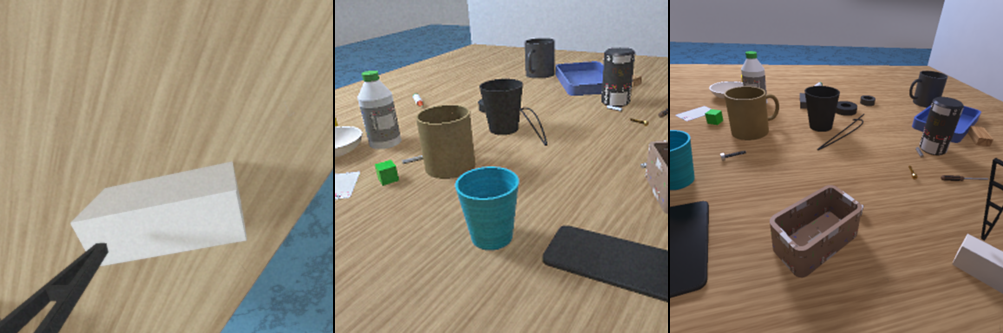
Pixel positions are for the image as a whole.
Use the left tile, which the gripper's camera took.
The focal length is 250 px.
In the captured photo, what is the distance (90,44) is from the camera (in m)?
0.141

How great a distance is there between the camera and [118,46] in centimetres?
13.9

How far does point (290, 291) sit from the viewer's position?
2.897ft

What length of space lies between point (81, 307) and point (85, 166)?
0.401 ft

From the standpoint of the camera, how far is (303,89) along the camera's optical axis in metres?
0.125

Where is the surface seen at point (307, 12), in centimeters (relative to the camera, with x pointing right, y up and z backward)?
(6.6, 7.1, -11.5)

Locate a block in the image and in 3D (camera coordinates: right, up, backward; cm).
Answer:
(165, 215), at (0.0, -2.3, -11.8)

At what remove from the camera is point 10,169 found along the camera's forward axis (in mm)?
176

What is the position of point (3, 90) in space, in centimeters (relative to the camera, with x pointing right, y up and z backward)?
(-8.3, 3.8, -15.9)

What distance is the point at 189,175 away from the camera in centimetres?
14.4

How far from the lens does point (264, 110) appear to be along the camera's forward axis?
133mm

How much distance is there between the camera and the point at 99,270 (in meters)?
0.193
